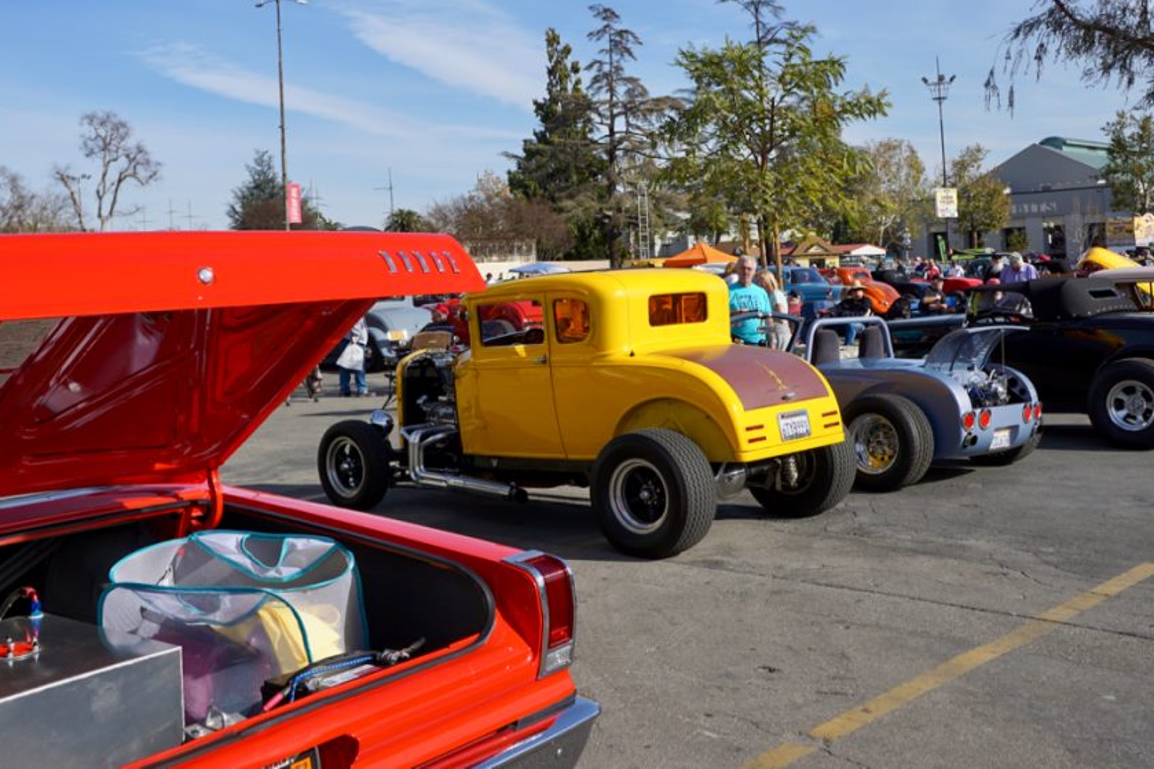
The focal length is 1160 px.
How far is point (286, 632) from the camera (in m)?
2.668
